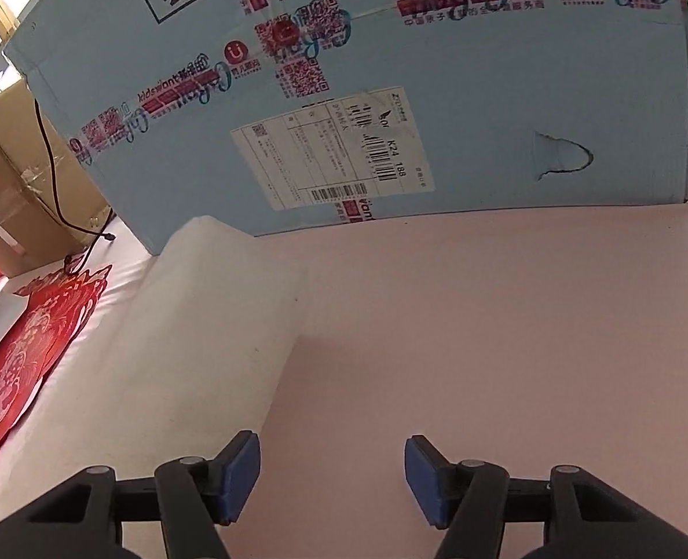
- the point at (380, 402) distance to camera: 19.7 centimetres
- the point at (79, 147) range from camera: 33.1 centimetres
- depth of the point at (673, 317): 16.3 centimetres
